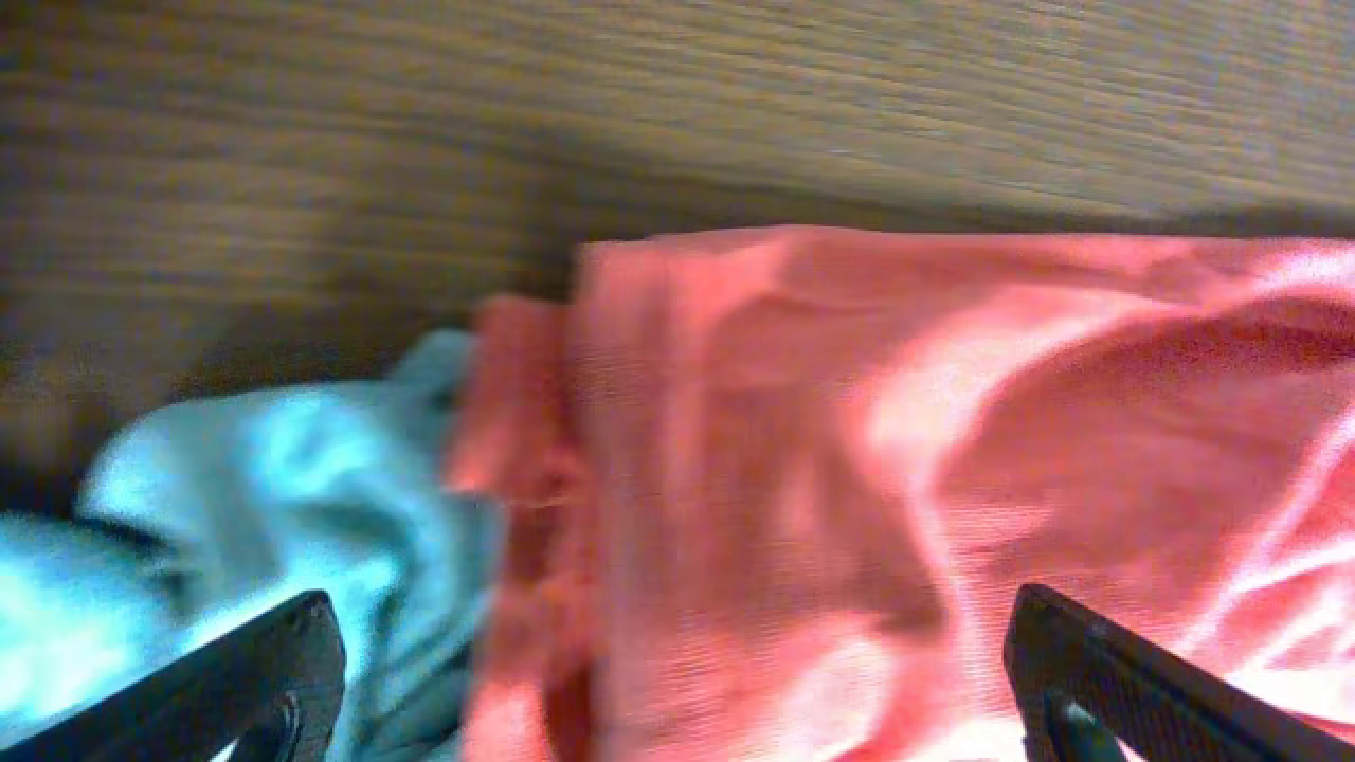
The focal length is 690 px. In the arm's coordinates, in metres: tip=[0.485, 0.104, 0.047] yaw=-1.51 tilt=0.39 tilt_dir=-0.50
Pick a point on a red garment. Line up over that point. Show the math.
Red garment: pixel (830, 430)
Spot straight below the gripper: (643, 557)
Offset right in the picture ≈ 0.036 m
Offset up in the picture ≈ 0.020 m
Picture right, in the arm's axes = (cos(yaw), sin(yaw)) = (cos(-1.51), sin(-1.51)) = (0.061, -0.998)
Picture up, in the arm's axes = (-sin(yaw), cos(yaw)) = (0.998, 0.061)
Move = offset right * picture right + offset up * picture up = 0.036 * (0.061, -0.998) + 0.020 * (0.998, 0.061) = (0.022, -0.035) m
Goal = tip + move = (0.485, 0.104) + (0.022, -0.035) = (0.507, 0.069) m
Distance to move = sqrt(0.022^2 + (-0.035)^2) = 0.041 m
Lined up to begin with (within 0.02 m)? 0.041 >= 0.02, so no
